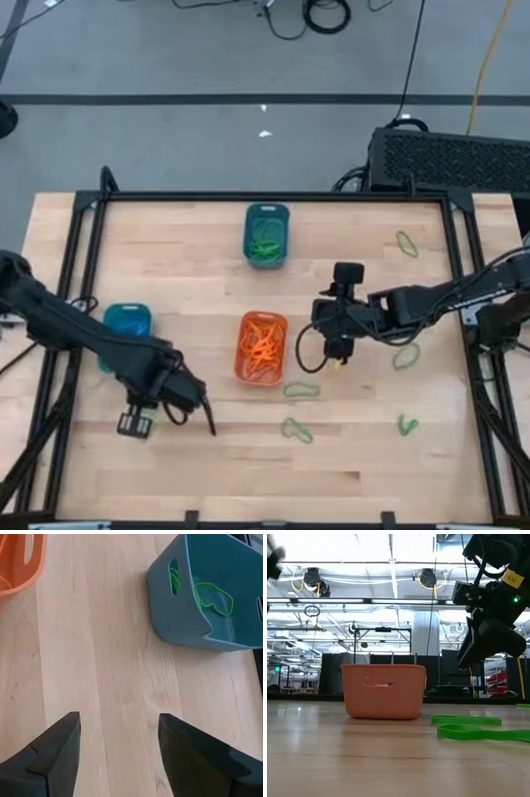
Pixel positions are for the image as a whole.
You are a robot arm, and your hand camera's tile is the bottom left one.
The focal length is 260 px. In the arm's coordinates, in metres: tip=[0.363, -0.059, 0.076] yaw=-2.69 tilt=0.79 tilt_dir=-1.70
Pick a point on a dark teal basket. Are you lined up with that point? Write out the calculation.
Dark teal basket: at (223, 589)
Spot straight below the gripper: (52, 735)
Gap right in the picture: about 0.208 m
Gap up in the picture: about 0.182 m
Picture right, in the arm's axes = (cos(yaw), sin(yaw)) = (cos(-2.69), sin(-2.69)) = (-0.900, -0.436)
Picture up, in the arm's axes = (-sin(yaw), cos(yaw)) = (0.436, -0.900)
Move = gap right * picture right + gap up * picture up = 0.208 * (-0.900, -0.436) + 0.182 * (0.436, -0.900) = (-0.108, -0.254) m
New position = tip + move = (0.363, -0.059) + (-0.108, -0.254) = (0.255, -0.313) m
Distance to move = sqrt((-0.108)^2 + (-0.254)^2) = 0.276 m
Lined up (within 0.02 m)? 0.276 >= 0.02, so no
